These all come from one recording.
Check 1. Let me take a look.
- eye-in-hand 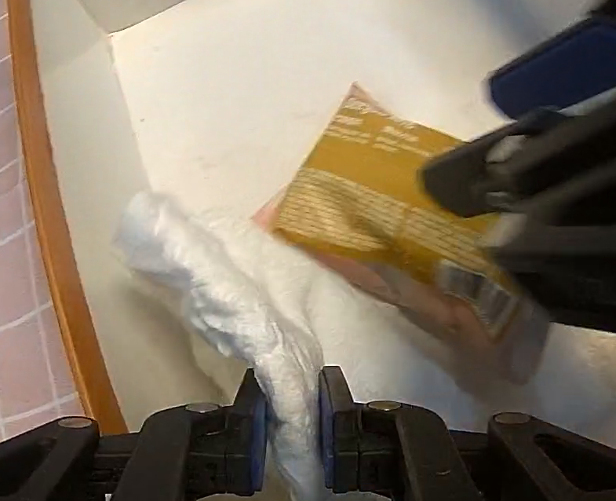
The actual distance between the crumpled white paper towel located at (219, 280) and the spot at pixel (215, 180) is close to 14.2 cm.
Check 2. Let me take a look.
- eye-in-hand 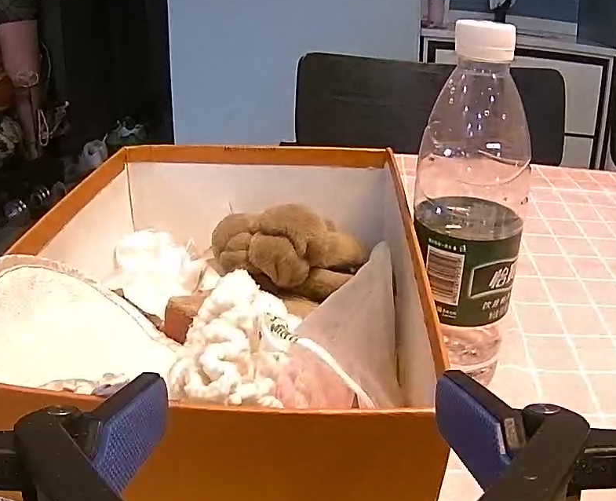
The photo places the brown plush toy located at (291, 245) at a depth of 36.7 cm.
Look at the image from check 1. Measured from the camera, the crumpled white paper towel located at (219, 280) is 13.4 cm away.
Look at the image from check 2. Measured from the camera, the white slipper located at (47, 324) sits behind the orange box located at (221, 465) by 8.8 cm.
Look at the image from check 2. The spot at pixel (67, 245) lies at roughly 37.2 cm from the camera.
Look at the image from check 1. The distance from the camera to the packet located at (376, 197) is 21.4 cm.
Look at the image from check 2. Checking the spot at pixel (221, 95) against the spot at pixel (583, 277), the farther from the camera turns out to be the spot at pixel (221, 95).
